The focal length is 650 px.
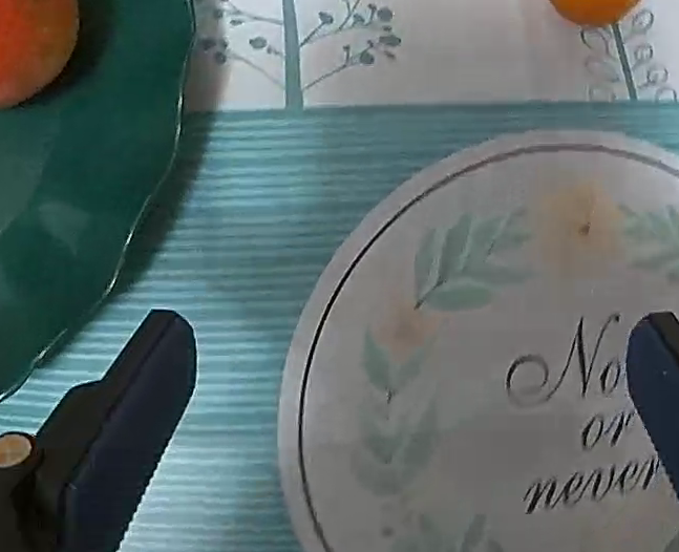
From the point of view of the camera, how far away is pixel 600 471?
0.658 ft

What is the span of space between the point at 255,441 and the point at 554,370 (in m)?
0.099

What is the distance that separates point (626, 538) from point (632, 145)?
0.472 ft

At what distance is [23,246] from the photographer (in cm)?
19.7

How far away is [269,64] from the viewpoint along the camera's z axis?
8.54 inches

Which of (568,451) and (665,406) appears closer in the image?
(665,406)

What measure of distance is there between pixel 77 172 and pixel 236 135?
56 mm

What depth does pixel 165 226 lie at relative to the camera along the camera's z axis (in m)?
0.208

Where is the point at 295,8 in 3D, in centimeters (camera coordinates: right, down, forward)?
(-1.7, -9.6, 22.0)

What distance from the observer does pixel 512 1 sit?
223 mm

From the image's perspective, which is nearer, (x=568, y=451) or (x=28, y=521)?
(x=28, y=521)

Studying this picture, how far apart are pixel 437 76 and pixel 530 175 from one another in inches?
1.91

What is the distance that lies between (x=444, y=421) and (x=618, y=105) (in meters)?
0.131

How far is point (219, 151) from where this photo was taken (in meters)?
0.212

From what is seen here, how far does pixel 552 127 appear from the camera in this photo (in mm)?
217

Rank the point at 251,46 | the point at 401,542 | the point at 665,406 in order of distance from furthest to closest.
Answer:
1. the point at 251,46
2. the point at 401,542
3. the point at 665,406

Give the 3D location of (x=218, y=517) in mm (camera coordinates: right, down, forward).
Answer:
(-39, 79, 196)

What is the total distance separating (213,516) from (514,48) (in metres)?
0.194

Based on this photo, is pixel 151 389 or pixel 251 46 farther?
pixel 251 46

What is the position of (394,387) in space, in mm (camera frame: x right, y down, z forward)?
(17, 36, 204)

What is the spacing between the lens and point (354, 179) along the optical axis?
8.35 inches

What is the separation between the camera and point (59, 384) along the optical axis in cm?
20.0

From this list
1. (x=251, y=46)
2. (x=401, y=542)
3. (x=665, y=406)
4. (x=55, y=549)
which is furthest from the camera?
(x=251, y=46)
